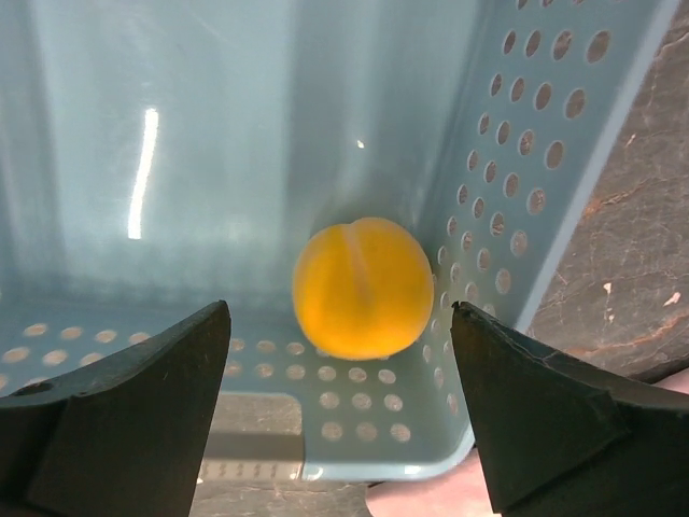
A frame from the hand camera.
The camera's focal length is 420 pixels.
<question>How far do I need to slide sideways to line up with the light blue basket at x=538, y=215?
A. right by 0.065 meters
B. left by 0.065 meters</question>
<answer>A</answer>
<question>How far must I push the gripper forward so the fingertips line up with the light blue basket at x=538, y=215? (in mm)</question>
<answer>15 millimeters</answer>
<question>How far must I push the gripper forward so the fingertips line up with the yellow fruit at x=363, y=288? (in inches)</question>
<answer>0.4 inches</answer>
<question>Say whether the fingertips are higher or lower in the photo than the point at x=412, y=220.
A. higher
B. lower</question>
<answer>B</answer>
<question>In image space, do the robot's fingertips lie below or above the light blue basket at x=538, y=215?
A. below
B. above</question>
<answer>A</answer>
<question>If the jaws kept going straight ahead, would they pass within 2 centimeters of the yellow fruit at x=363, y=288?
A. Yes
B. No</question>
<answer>A</answer>
